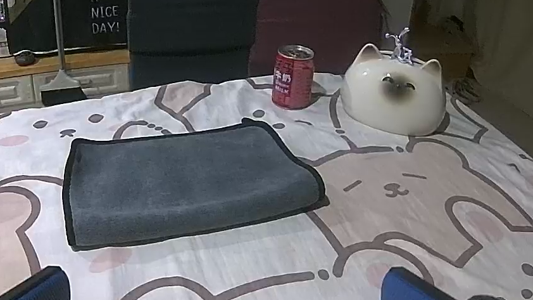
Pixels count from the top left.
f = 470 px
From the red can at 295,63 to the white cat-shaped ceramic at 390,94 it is 154 mm.
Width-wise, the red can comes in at 64 mm.
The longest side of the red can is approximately 103 mm.
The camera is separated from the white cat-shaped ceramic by 684 mm.
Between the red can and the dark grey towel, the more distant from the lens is the red can.
